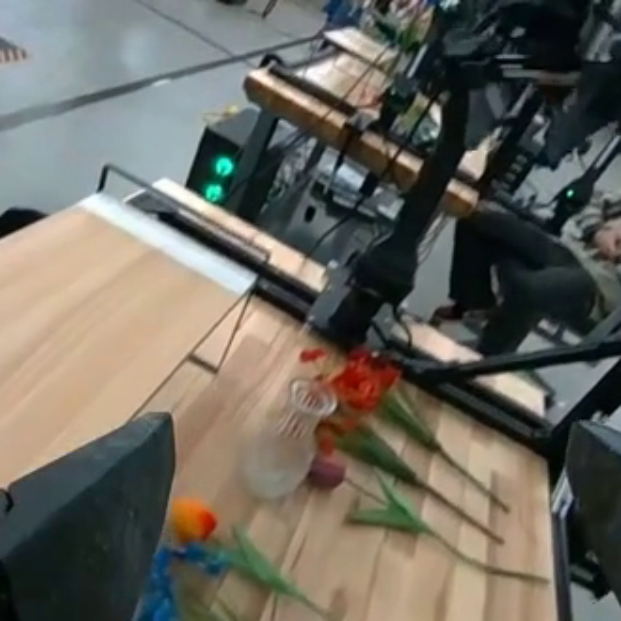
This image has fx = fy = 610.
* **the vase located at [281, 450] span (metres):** 0.137
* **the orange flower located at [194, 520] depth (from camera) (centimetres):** 55.4
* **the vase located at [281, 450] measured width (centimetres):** 6.1
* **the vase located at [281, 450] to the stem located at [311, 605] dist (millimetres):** 147
